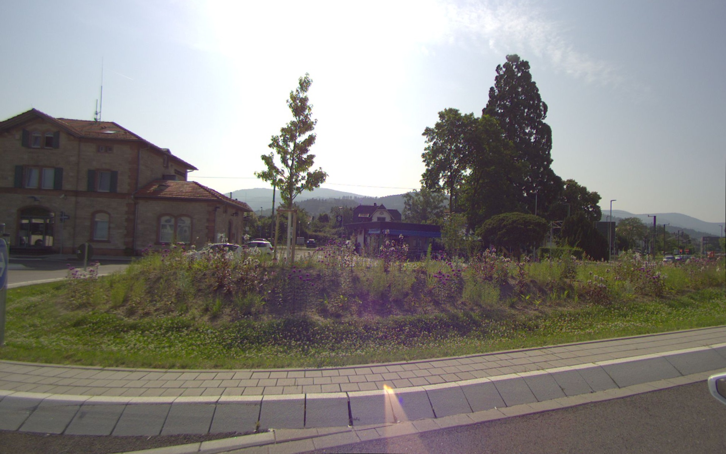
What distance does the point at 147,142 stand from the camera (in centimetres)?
2964

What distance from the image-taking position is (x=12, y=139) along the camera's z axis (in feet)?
92.2

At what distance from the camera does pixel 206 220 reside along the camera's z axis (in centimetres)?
2947

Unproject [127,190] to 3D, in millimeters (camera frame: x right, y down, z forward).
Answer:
(-18437, -2903, 28795)

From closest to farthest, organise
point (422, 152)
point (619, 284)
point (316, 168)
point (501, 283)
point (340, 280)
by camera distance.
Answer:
point (340, 280), point (501, 283), point (619, 284), point (316, 168), point (422, 152)

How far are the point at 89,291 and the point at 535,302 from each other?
28.6ft

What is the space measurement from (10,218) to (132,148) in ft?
33.0

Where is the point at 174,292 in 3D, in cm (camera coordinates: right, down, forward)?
(-362, 114, 704)

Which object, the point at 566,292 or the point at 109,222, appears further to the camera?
the point at 109,222

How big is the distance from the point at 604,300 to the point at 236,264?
7.56m

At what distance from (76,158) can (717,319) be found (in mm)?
36412

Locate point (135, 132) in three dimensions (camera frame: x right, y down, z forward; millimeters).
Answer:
(-17722, -7196, 28655)

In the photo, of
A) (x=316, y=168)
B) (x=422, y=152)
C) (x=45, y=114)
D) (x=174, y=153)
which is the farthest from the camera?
(x=422, y=152)

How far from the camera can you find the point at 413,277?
7688 millimetres

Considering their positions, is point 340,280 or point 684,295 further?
point 684,295

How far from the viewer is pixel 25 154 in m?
28.1

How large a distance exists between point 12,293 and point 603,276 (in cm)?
1466

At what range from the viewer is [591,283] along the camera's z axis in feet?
26.8

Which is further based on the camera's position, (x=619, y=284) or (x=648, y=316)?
(x=619, y=284)

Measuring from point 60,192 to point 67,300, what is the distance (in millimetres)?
27195

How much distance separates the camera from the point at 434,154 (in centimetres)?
4508

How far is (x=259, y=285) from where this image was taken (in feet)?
23.0

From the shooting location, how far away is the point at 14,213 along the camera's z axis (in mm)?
27982
